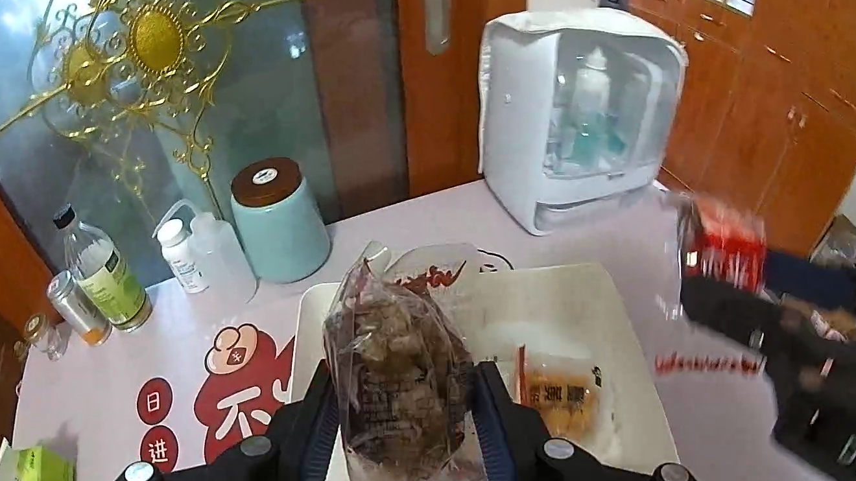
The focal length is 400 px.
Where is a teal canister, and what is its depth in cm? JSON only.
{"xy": [283, 234], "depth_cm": 45.4}
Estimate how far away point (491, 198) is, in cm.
60.3
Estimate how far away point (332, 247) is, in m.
0.55
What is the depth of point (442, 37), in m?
0.47
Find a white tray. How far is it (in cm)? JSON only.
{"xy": [567, 311], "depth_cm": 42.9}
